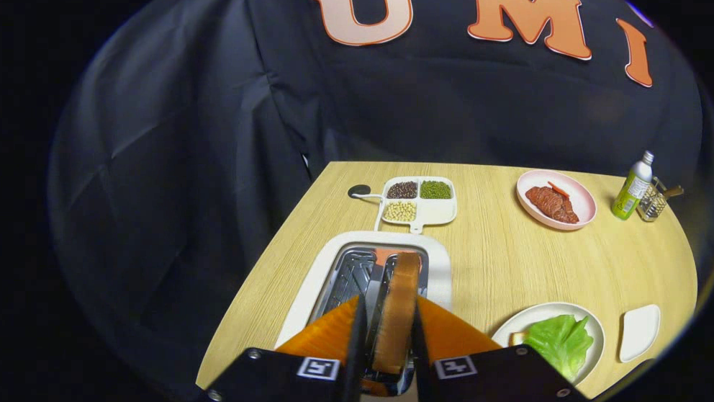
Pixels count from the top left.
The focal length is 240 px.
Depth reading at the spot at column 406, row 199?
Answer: I'd estimate 47.8cm.
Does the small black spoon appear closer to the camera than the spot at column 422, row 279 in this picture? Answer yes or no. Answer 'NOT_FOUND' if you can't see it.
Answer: no
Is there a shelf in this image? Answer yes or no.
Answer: no
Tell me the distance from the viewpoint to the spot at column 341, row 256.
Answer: Maybe 20.9cm.
